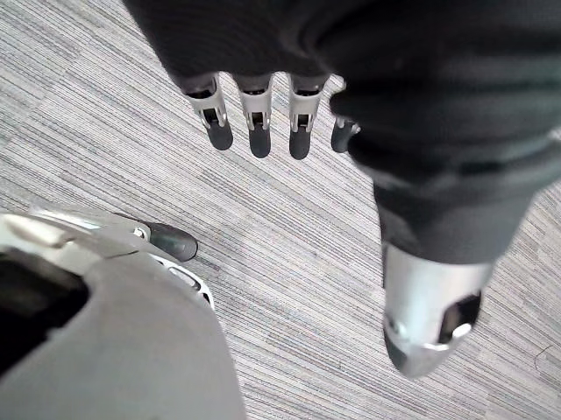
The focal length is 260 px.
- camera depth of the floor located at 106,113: 51.4 centimetres
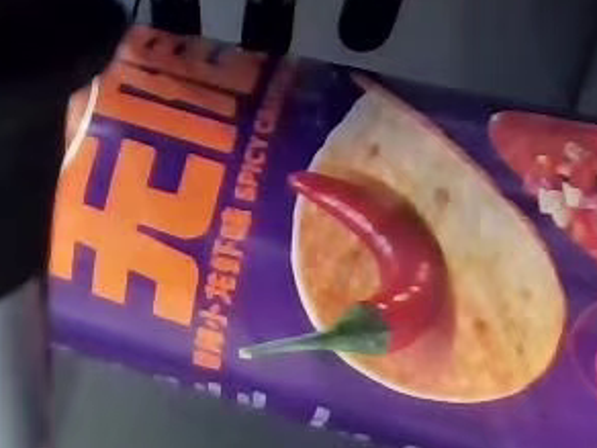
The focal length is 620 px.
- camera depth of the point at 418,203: 10.0 centimetres
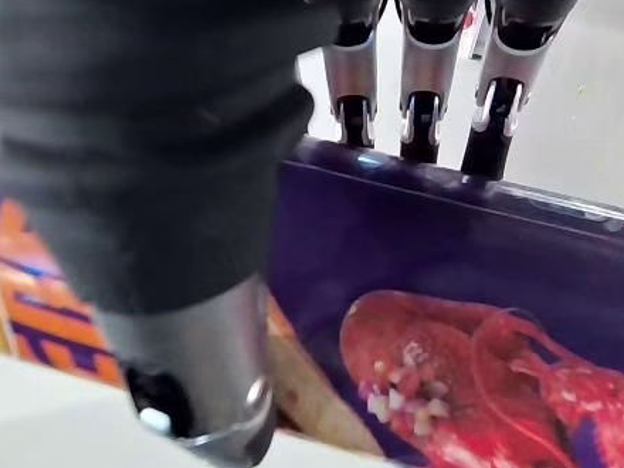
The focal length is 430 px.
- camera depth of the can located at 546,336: 8.9 centimetres
